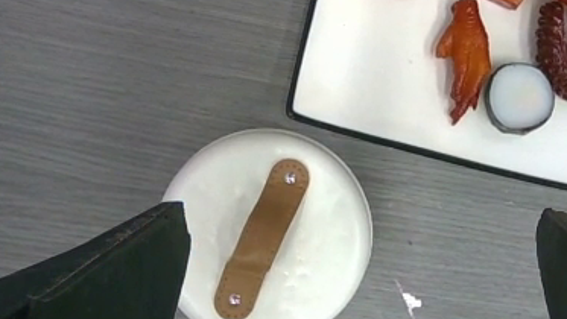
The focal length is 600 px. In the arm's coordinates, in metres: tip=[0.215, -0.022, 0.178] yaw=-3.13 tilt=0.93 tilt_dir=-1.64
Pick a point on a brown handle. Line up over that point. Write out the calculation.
Brown handle: at (266, 227)
Spot straight below the gripper: (333, 198)
Error right in the picture ≈ -0.031 m
Error up in the picture ≈ -0.013 m
Picture right, in the arm's axes = (cos(yaw), sin(yaw)) = (cos(-3.13), sin(-3.13)) = (-1.000, -0.012)
Picture up, in the arm's axes = (-sin(yaw), cos(yaw)) = (0.012, -1.000)
Move = error right × picture right + error up × picture up = -0.031 × (-1.000, -0.012) + (-0.013) × (0.012, -1.000) = (0.031, 0.013) m
New position = tip + move = (0.215, -0.022) + (0.031, 0.013) = (0.246, -0.009) m
Distance to move = √(0.031² + 0.013²) = 0.034 m
Lined up before moving (within 0.02 m)? 0.034 ≥ 0.02, so no
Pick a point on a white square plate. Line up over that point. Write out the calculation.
White square plate: at (371, 82)
Spot straight below the gripper: (333, 198)
Error right in the picture ≈ 0.019 m
Error up in the picture ≈ 0.059 m
Picture right, in the arm's axes = (cos(yaw), sin(yaw)) = (cos(-3.13), sin(-3.13)) = (-1.000, -0.012)
Picture up, in the arm's axes = (-sin(yaw), cos(yaw)) = (0.012, -1.000)
Move = error right × picture right + error up × picture up = 0.019 × (-1.000, -0.012) + 0.059 × (0.012, -1.000) = (-0.018, -0.059) m
New position = tip + move = (0.215, -0.022) + (-0.018, -0.059) = (0.197, -0.081) m
Distance to move = √((-0.018)² + (-0.059)²) = 0.062 m
Lined up before moving (within 0.02 m)? 0.062 ≥ 0.02, so no
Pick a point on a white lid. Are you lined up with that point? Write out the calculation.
White lid: at (319, 265)
Spot straight below the gripper: (333, 198)
Error right in the picture ≈ -0.006 m
Error up in the picture ≈ -0.032 m
Picture right, in the arm's axes = (cos(yaw), sin(yaw)) = (cos(-3.13), sin(-3.13)) = (-1.000, -0.012)
Picture up, in the arm's axes = (-sin(yaw), cos(yaw)) = (0.012, -1.000)
Move = error right × picture right + error up × picture up = -0.006 × (-1.000, -0.012) + (-0.032) × (0.012, -1.000) = (0.006, 0.032) m
New position = tip + move = (0.215, -0.022) + (0.006, 0.032) = (0.221, 0.010) m
Distance to move = √(0.006² + 0.032²) = 0.033 m
Lined up (within 0.02 m)? 0.033 ≥ 0.02, so no
